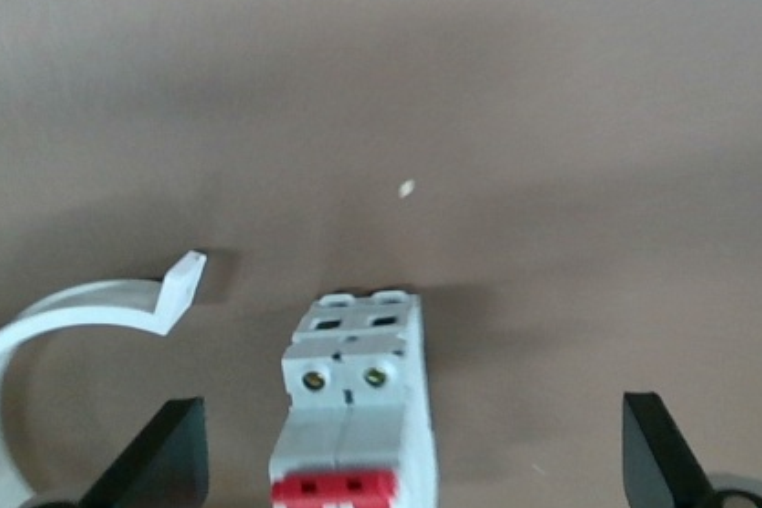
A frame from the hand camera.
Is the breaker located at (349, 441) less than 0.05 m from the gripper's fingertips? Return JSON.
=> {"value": true}
